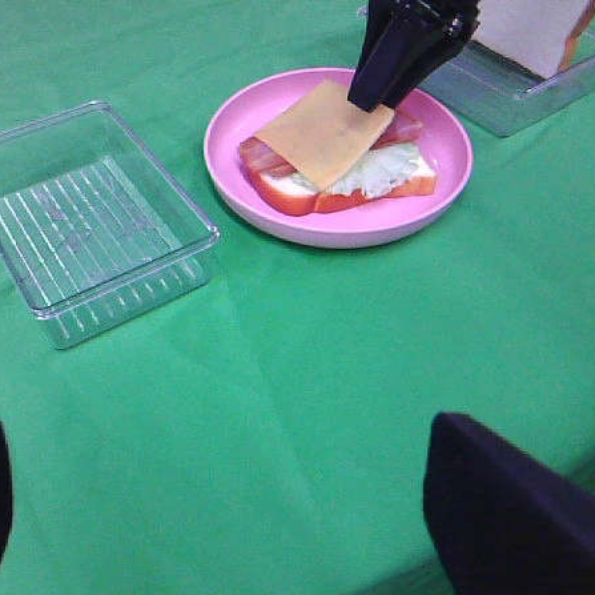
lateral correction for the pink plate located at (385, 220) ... right
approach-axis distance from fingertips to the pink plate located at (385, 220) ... 386 millimeters
